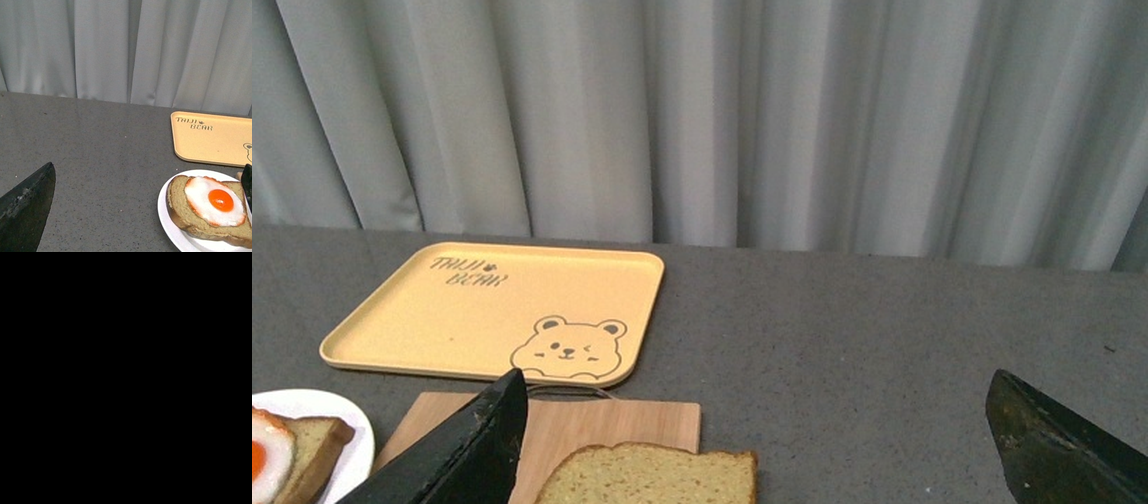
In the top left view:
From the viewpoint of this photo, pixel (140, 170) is 49.3cm away.
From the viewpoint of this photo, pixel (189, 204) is 35.3cm away.
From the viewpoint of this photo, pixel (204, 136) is 61.8cm away.
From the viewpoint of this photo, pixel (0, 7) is 64.4cm away.
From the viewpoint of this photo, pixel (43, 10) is 62.3cm away.
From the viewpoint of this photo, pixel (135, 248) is 34.1cm away.
